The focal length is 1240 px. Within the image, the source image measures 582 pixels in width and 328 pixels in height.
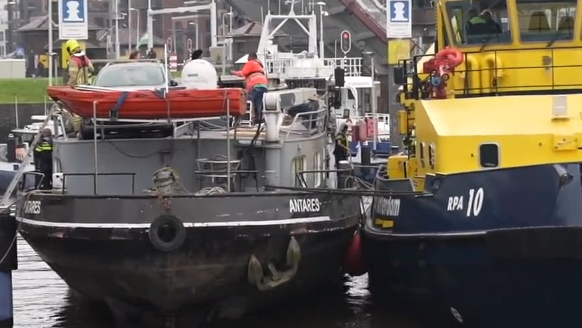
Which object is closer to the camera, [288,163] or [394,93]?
[288,163]

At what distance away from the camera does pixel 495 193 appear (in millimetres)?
14546

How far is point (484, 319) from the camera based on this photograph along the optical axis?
15.6 meters

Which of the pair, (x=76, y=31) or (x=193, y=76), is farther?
(x=76, y=31)

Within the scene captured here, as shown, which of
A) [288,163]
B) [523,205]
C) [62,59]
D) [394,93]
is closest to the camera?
[523,205]

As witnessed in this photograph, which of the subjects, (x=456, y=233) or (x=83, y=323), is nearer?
(x=456, y=233)

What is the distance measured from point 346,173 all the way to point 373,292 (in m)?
1.88

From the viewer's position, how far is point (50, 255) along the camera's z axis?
15827 mm

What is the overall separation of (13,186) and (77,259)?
127 inches

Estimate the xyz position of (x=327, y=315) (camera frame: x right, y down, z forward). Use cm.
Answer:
(55, 229, 1903)

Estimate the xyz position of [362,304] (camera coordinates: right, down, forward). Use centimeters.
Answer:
(113, 222, 1995)

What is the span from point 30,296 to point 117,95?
17.3 feet

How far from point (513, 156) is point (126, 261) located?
16.2 feet

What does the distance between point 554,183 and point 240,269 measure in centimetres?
407

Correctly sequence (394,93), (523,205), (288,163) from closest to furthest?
(523,205) < (288,163) < (394,93)

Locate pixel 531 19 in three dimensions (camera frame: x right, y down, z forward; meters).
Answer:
(3.32, -2.01, 17.27)

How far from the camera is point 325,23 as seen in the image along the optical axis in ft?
152

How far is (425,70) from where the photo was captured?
17.7m

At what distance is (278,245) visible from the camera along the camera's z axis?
1578 centimetres

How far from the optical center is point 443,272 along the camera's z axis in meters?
15.7

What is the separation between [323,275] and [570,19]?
499cm

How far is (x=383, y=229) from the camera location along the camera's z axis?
683 inches

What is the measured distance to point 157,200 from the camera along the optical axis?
14.9 meters
